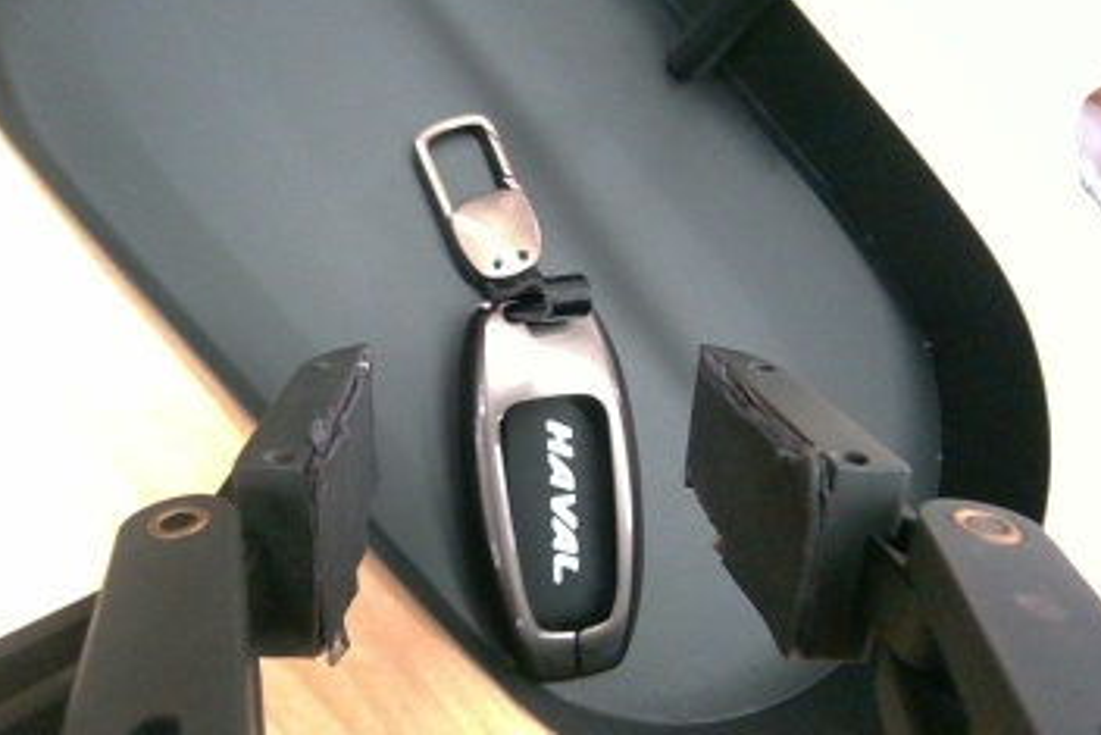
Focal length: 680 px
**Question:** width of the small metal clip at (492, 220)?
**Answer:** 21 mm

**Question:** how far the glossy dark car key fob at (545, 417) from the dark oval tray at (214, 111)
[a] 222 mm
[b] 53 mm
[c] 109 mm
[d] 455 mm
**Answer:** c

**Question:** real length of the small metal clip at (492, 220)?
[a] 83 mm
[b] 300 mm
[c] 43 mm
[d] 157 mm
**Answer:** c

